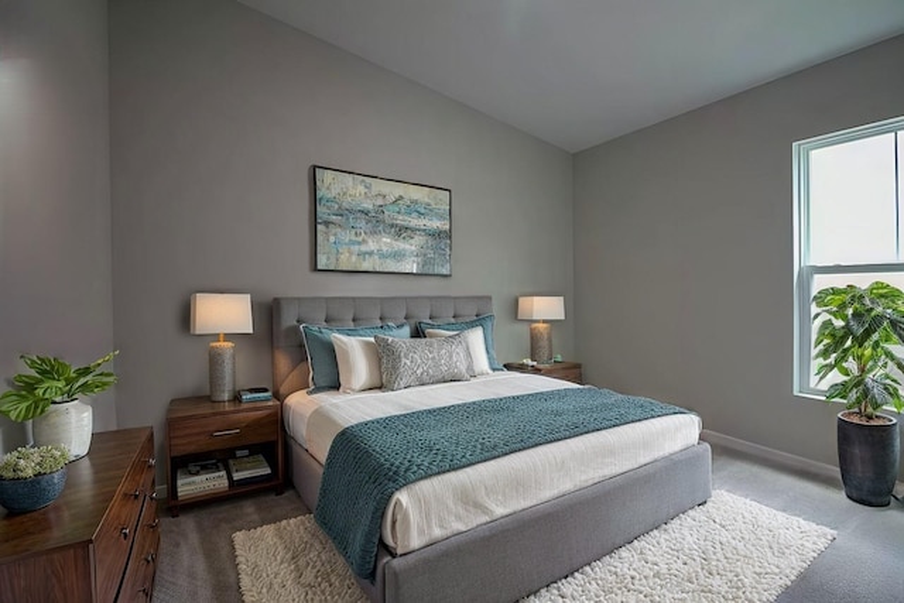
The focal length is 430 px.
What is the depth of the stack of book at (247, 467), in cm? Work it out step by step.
Edges: (229, 473), (270, 465)
Real size ~ 26.6 cm
Size in the image = sqrt((270 - 229)**2 + (473 - 465)**2) = 42 px
Depth = focal length * real size / size in the image = 430 * 26.6 / 42 = 272.3 cm
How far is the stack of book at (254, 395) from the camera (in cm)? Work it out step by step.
Edges: (237, 396), (271, 393)
Real size ~ 22.3 cm
Size in the image = sqrt((271 - 237)**2 + (396 - 393)**2) = 34 px
Depth = focal length * real size / size in the image = 430 * 22.3 / 34 = 282.0 cm
